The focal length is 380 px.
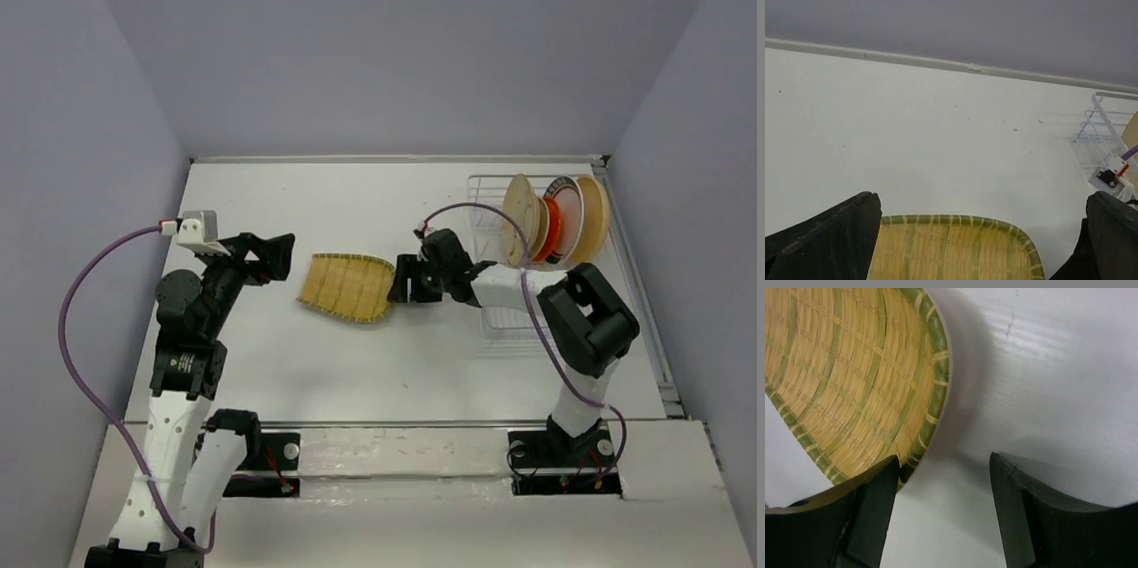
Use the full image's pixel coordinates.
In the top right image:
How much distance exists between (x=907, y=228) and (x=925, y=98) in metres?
0.253

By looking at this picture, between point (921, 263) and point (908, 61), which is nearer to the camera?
point (921, 263)

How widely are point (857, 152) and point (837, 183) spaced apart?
0.056 m

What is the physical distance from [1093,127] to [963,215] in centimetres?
34.7

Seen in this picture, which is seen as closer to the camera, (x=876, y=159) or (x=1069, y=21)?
(x=876, y=159)

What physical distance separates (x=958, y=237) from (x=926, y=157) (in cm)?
14.0

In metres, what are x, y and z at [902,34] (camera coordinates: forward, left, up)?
(0.688, 0.085, 0.186)

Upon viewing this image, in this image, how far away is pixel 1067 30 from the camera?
2.466 ft

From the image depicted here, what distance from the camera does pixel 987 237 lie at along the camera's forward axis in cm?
47.5

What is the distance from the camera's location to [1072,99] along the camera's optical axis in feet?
2.597

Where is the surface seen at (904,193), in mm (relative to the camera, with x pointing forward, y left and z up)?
(505, 61, -71)

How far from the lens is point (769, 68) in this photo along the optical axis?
57.7 centimetres

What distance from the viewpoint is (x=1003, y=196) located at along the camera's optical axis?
555 mm

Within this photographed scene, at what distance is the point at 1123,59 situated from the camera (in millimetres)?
854

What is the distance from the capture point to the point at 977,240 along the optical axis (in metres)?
0.471

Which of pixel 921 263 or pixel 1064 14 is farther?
pixel 1064 14

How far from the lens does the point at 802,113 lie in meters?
0.540
